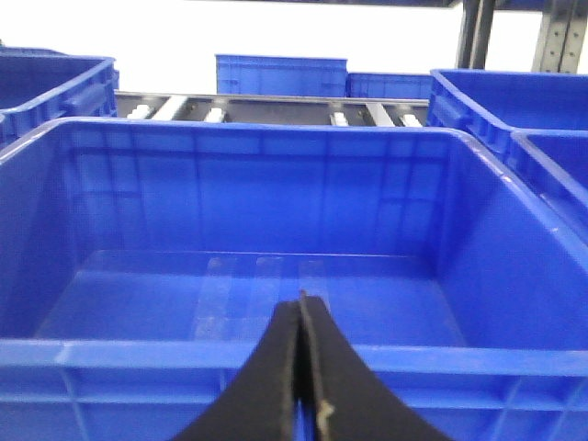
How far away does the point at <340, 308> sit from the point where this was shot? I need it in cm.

43.8

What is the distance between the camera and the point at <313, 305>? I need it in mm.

109

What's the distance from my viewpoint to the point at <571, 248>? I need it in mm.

265

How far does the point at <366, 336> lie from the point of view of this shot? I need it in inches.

15.8

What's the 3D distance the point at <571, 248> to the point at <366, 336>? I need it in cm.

19.2

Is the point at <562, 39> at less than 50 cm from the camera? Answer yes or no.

No

